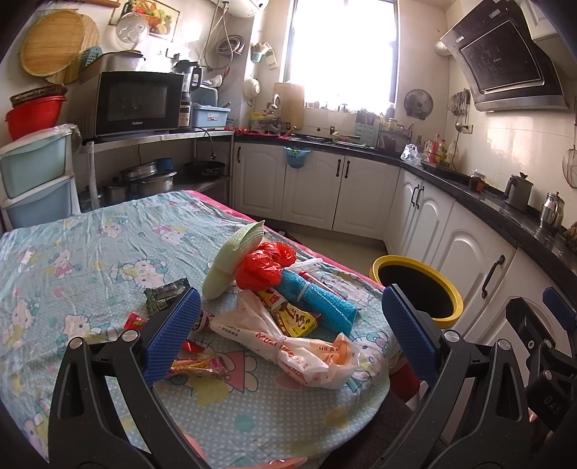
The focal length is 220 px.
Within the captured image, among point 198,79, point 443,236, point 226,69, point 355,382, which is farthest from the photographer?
point 226,69

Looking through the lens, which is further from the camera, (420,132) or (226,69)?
(420,132)

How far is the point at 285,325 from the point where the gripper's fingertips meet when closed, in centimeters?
16.1

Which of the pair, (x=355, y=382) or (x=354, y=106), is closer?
(x=355, y=382)

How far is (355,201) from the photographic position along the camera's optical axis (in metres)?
1.580

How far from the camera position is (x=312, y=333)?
0.280 meters

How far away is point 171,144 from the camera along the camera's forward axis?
55.05 inches

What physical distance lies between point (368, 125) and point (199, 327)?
206.8cm

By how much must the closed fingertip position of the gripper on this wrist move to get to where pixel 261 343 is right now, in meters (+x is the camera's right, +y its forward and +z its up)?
(-0.029, 0.087, -0.089)

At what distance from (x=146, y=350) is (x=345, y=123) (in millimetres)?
2144

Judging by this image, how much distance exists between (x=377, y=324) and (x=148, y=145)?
1.538 metres

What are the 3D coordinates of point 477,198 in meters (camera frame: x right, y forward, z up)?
(0.556, 0.471, 0.090)

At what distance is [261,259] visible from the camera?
0.271 meters

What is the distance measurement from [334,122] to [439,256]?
1600 millimetres

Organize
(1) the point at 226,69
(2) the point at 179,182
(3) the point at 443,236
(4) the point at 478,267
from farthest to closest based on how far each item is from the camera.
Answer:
(1) the point at 226,69 → (2) the point at 179,182 → (3) the point at 443,236 → (4) the point at 478,267

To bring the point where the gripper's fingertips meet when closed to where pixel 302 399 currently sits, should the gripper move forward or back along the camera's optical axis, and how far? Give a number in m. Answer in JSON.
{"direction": "forward", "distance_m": 0.055}

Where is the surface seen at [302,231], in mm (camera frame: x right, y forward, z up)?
(112, 1785, -14)

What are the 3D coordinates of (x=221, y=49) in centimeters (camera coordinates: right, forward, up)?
(-57.1, 137.5, 153.5)

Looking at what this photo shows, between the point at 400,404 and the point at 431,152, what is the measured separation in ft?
5.697

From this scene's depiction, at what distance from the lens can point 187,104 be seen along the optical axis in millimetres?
992

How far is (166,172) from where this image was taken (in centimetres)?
101.0

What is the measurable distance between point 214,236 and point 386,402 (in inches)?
18.30

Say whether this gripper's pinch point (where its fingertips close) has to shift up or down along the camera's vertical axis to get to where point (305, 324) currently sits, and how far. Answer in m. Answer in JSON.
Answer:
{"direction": "down", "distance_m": 0.081}

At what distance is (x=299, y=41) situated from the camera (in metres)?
1.668

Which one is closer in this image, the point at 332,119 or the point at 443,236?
the point at 443,236

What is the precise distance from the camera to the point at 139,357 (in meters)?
0.057

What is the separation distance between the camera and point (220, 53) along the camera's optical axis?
4.619 feet
